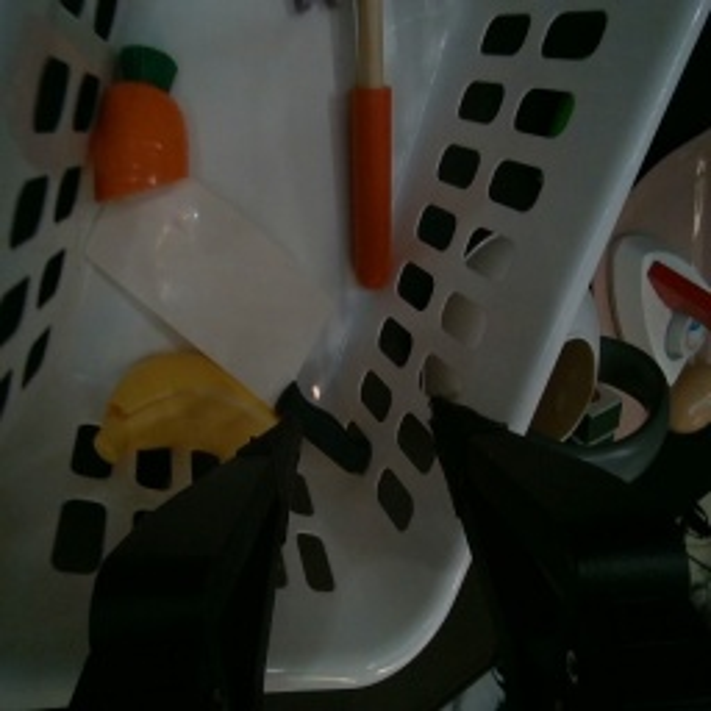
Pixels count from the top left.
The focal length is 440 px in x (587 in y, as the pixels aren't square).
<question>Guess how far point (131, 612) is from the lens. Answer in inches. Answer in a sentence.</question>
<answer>The camera is separated from point (131, 612) by 2.7 inches.</answer>
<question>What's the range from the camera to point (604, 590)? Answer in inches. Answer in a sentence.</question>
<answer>Seen from the camera, point (604, 590) lies at a depth of 2.8 inches.</answer>
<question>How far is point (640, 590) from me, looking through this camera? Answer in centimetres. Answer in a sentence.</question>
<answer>Point (640, 590) lies at roughly 7.1 centimetres from the camera.</answer>
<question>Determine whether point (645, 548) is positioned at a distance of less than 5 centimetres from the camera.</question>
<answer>No.</answer>
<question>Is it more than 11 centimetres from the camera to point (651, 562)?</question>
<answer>No.</answer>
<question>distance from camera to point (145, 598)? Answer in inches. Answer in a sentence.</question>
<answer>Looking through the camera, point (145, 598) is about 2.7 inches away.</answer>
